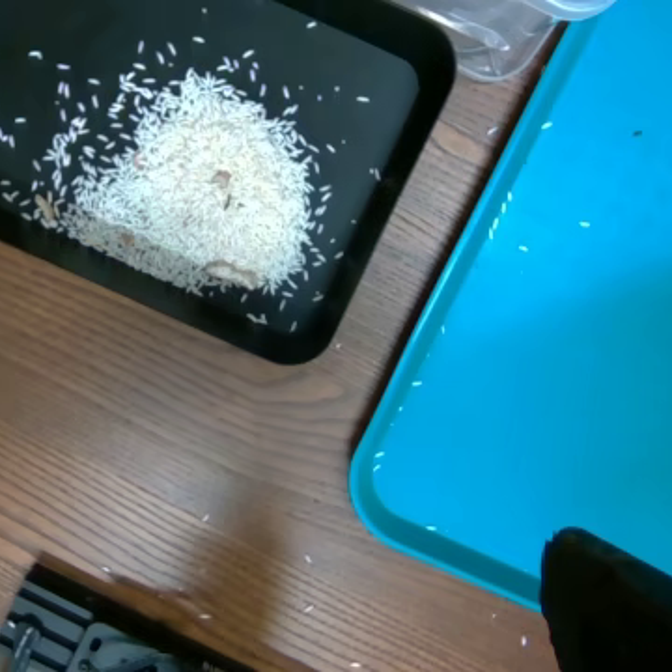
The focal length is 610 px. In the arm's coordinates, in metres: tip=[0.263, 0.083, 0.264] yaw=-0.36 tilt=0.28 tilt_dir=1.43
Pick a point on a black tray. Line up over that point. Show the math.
Black tray: pixel (376, 53)
Going straight down, the gripper lands at: (283, 315)
Offset right in the picture ≈ 0.047 m
Offset up in the picture ≈ 0.144 m
Picture right, in the arm's axes = (cos(yaw), sin(yaw)) = (cos(-0.36), sin(-0.36)) = (0.936, -0.352)
Picture up, in the arm's axes = (-sin(yaw), cos(yaw)) = (0.352, 0.936)
Move = offset right * picture right + offset up * picture up = 0.047 * (0.936, -0.352) + 0.144 * (0.352, 0.936) = (0.095, 0.118) m
New position = tip + move = (0.263, 0.083) + (0.095, 0.118) = (0.358, 0.201) m
Length of the move = sqrt(0.095^2 + 0.118^2) = 0.151 m
Lined up already (within 0.02 m)? 0.151 >= 0.02, so no
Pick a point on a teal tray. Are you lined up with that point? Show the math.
Teal tray: pixel (616, 400)
Going straight down, the gripper lands at: (283, 315)
Offset right in the picture ≈ 0.197 m
Offset up in the picture ≈ -0.046 m
Picture right, in the arm's axes = (cos(yaw), sin(yaw)) = (cos(-0.36), sin(-0.36)) = (0.936, -0.352)
Picture up, in the arm's axes = (-sin(yaw), cos(yaw)) = (0.352, 0.936)
Move = offset right * picture right + offset up * picture up = 0.197 * (0.936, -0.352) + (-0.046) * (0.352, 0.936) = (0.168, -0.112) m
New position = tip + move = (0.263, 0.083) + (0.168, -0.112) = (0.431, -0.029) m
Length of the move = sqrt(0.168^2 + (-0.112)^2) = 0.202 m
Lined up (within 0.02 m)? 0.202 >= 0.02, so no
